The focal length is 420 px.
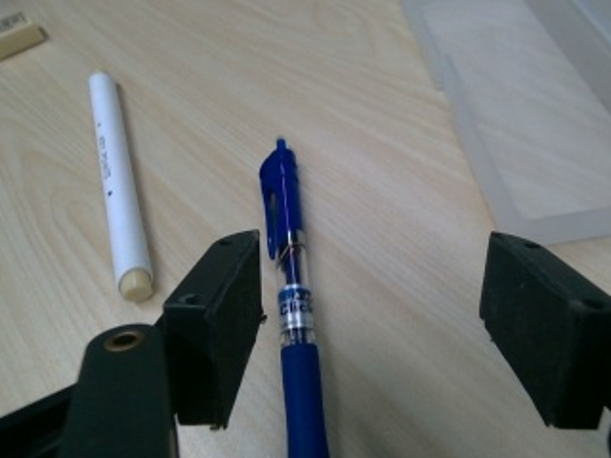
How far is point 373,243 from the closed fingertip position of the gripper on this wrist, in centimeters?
4.7

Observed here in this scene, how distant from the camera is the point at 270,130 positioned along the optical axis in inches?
7.92

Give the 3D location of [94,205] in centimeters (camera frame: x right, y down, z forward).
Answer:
(-9.4, -1.1, 19.1)

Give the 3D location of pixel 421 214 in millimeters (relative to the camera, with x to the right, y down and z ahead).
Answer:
(46, -6, 161)

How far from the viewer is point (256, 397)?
133 mm

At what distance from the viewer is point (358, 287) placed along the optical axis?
14.8 cm

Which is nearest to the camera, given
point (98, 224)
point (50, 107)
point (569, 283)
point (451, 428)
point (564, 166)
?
point (569, 283)

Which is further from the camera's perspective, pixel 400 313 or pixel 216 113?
pixel 216 113

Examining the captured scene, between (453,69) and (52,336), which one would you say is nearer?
(52,336)

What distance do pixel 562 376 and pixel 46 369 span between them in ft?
0.523

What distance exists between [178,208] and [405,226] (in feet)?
0.316

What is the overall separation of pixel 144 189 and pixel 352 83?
11.4 cm

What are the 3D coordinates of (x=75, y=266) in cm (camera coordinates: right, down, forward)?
(-9.3, 1.5, 17.4)

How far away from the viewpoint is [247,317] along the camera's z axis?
0.087 meters

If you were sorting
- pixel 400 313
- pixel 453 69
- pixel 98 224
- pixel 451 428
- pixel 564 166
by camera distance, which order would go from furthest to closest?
pixel 453 69
pixel 98 224
pixel 564 166
pixel 400 313
pixel 451 428

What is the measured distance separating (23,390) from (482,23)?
270mm

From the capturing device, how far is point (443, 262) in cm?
14.8

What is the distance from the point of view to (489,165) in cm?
17.0

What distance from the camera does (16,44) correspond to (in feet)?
0.892

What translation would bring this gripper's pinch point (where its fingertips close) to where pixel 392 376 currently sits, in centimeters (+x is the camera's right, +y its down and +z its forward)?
(1.1, 4.0, 1.8)

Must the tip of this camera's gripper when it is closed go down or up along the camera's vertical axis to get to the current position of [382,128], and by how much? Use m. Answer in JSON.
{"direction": "up", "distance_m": 0.053}

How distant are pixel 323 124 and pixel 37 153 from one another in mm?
146

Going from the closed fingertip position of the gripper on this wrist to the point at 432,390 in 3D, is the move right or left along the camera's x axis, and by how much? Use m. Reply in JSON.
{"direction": "right", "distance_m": 0.023}

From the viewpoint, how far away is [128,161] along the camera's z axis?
0.193 meters

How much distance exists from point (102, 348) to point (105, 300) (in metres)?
0.108

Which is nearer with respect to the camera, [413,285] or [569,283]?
[569,283]

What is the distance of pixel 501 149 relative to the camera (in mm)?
174
